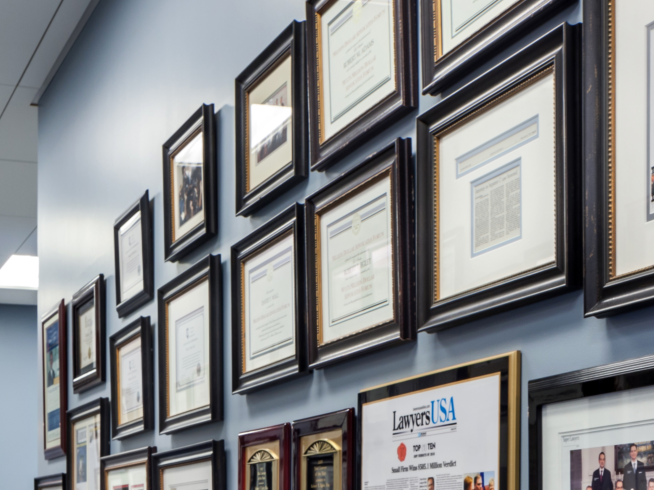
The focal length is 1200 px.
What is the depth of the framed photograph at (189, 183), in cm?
290.8
